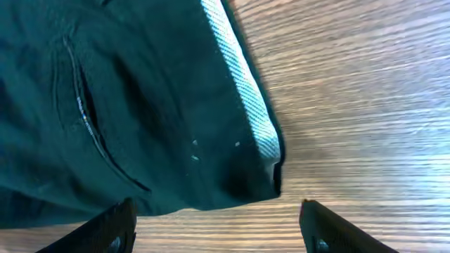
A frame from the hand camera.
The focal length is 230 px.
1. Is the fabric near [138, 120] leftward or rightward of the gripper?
Hmm, left.
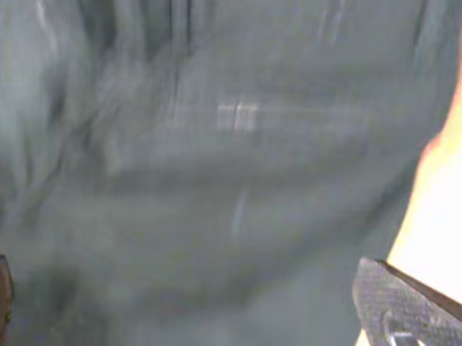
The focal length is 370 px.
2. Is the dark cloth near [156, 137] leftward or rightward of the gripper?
Hmm, left.
